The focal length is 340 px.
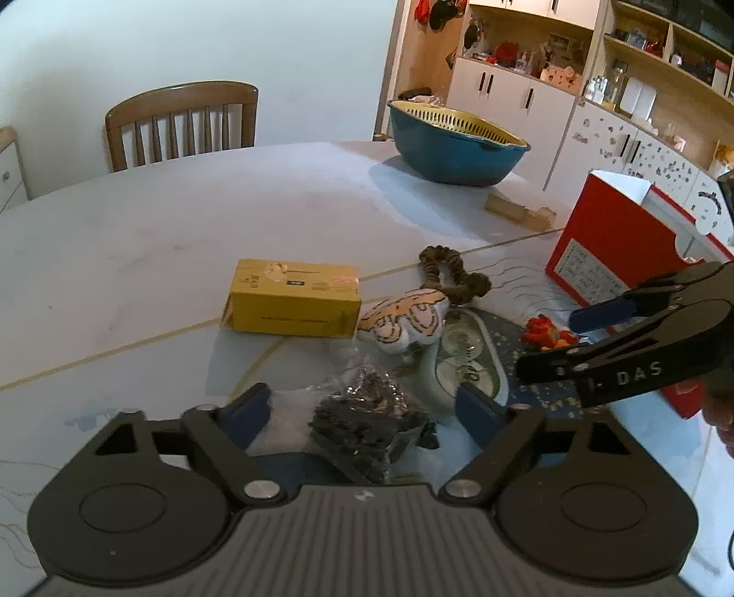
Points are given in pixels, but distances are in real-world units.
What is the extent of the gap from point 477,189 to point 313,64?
0.88m

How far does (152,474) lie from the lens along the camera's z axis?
0.181ft

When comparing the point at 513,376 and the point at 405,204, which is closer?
the point at 513,376

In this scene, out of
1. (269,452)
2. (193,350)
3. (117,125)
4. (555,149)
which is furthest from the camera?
(555,149)

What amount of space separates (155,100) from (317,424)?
3.172 feet

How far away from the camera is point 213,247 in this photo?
24.5 cm

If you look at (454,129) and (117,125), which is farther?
(117,125)

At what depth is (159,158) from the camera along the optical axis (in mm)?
806

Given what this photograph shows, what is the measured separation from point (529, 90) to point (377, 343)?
2246 mm

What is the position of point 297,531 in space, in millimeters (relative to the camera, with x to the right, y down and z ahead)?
(-11, 37, 46)

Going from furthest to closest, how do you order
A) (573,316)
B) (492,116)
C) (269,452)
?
(492,116), (573,316), (269,452)

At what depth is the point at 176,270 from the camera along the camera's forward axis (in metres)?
0.22

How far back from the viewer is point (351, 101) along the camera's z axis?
1.10 metres

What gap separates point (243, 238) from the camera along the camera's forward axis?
25.8 cm

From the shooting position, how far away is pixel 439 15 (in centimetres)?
208.8

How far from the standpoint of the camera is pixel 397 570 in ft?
0.12

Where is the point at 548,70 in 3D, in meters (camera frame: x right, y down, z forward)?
(1.211, -1.538, 1.612)

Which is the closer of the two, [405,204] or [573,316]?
[573,316]

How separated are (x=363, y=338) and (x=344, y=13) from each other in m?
1.18

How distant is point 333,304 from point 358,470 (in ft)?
0.28

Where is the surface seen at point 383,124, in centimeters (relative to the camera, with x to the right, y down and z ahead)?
(18.1, -165.3, 282.1)

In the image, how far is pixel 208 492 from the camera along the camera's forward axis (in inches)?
2.14

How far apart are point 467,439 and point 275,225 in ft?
0.72
